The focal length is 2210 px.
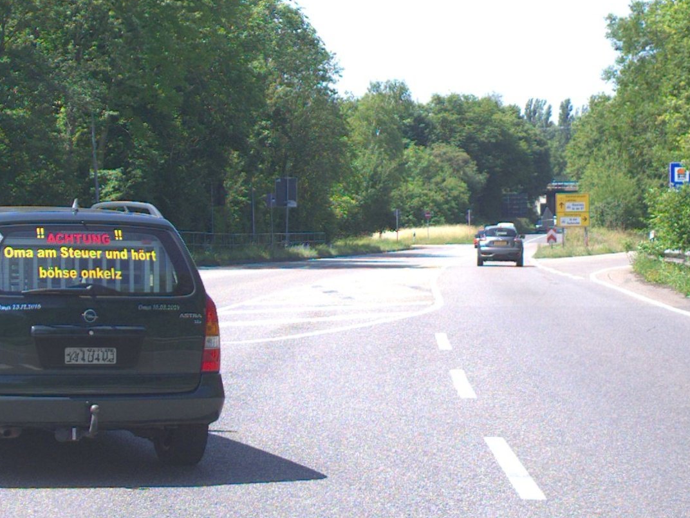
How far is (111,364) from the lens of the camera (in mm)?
11304

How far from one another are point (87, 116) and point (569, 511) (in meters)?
64.0

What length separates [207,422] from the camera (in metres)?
11.5

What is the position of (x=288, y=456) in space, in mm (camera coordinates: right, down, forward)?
(-335, 1169, 13161)

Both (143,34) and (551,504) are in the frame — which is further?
(143,34)

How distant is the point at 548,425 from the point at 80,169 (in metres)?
57.6

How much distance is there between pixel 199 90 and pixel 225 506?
66.8 m

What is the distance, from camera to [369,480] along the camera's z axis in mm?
11973

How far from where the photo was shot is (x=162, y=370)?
11.4 m

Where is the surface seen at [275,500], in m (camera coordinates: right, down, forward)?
(-0.35, 1.22, 11.22)

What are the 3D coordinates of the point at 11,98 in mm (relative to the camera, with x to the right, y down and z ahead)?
(-10013, -4757, 65890)

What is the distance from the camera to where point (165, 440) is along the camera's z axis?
12213 millimetres

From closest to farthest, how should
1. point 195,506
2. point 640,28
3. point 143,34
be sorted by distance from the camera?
1. point 195,506
2. point 640,28
3. point 143,34

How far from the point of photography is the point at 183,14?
76.3 m

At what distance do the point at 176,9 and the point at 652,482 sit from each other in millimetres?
65757

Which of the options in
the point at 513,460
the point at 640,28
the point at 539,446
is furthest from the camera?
the point at 640,28

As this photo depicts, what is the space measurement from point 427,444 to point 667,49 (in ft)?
189

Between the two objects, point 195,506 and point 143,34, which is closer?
point 195,506

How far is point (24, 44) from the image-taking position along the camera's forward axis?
2767 inches

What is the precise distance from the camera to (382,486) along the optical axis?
11.7 metres

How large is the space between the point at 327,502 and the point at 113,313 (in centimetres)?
147

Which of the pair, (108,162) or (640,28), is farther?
(108,162)

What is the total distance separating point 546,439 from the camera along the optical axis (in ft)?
46.3
